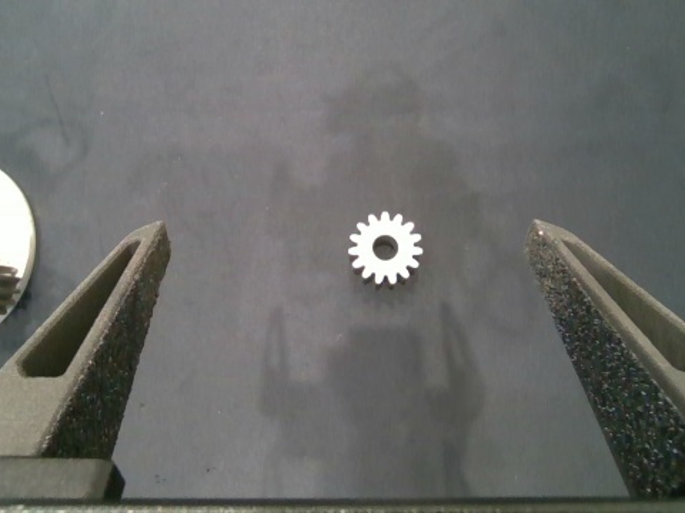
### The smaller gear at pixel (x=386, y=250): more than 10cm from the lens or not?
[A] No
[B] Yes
[B] Yes

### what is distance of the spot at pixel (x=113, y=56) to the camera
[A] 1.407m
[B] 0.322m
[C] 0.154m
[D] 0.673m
[B] 0.322m

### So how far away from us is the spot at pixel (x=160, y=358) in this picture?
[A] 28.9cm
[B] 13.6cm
[A] 28.9cm

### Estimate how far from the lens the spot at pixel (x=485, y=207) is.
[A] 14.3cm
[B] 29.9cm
[B] 29.9cm

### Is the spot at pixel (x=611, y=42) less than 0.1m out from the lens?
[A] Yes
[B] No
[B] No

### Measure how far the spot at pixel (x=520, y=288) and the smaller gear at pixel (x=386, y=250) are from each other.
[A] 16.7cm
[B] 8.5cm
[B] 8.5cm

